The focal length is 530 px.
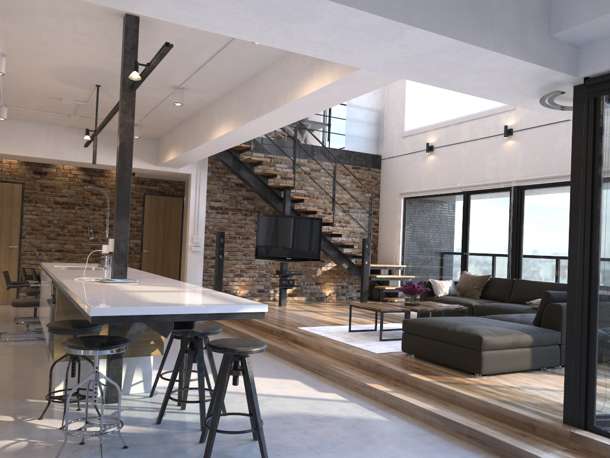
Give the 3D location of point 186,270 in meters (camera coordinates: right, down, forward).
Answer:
(-1.99, 0.56, 8.88)

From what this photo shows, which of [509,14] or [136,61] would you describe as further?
[136,61]

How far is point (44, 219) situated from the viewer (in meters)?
9.40

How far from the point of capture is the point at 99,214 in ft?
32.3

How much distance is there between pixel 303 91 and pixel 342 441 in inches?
105

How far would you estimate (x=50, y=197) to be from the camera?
372 inches

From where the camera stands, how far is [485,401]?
3.61 metres

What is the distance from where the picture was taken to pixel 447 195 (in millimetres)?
9215

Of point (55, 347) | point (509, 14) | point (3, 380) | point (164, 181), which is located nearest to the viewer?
point (509, 14)

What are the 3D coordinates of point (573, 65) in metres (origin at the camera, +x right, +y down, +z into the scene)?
(1.55, -0.99, 3.06)

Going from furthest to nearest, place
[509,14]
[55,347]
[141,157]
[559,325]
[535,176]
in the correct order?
1. [141,157]
2. [535,176]
3. [559,325]
4. [55,347]
5. [509,14]

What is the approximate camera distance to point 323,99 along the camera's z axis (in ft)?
14.3

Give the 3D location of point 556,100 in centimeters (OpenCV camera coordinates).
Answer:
(169, -92, 355)

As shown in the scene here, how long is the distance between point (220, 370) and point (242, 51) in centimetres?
280

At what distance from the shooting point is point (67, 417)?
284 cm

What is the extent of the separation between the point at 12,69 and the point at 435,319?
4.85 m

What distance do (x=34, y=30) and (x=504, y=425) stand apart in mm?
4618

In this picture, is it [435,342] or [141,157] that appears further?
[141,157]

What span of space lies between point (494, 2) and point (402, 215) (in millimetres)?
7551

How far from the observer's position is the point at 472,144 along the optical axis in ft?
28.5

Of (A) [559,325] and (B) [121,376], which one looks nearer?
(B) [121,376]

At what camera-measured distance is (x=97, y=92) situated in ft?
18.9

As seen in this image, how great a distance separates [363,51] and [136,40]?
6.50 feet
